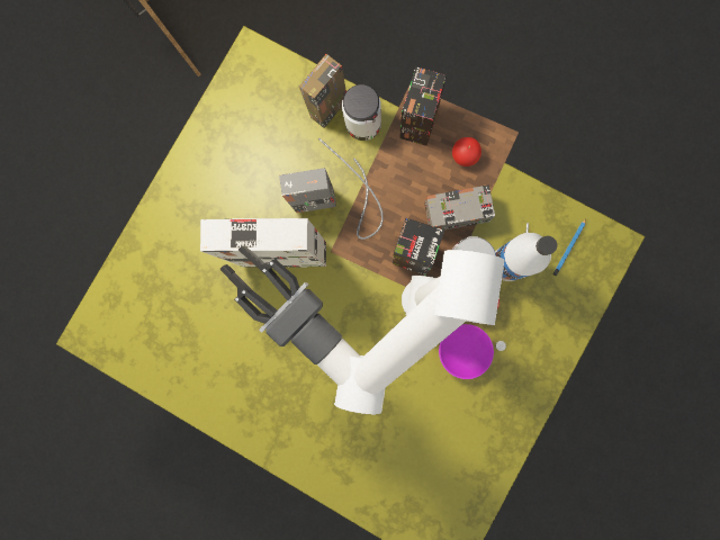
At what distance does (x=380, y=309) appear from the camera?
121.9 cm

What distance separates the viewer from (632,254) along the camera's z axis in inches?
47.38

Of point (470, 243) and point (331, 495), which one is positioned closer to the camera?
point (470, 243)

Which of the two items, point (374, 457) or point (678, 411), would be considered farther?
point (678, 411)

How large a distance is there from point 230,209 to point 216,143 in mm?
153

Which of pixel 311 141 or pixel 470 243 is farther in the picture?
pixel 311 141

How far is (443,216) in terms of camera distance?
115.4cm

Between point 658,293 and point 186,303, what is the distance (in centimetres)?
158.4

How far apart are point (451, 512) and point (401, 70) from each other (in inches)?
60.06

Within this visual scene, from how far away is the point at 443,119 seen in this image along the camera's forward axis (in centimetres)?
124.7

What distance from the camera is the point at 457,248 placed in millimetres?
1108

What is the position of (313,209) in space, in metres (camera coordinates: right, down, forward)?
(-0.101, -0.131, 1.237)

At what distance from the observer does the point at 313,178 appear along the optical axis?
1.073 m

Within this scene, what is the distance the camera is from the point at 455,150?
1197 millimetres

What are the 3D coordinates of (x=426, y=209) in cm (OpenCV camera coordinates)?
(14.1, -12.7, 120.4)

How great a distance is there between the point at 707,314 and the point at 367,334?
1385 mm

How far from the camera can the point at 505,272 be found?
3.663ft
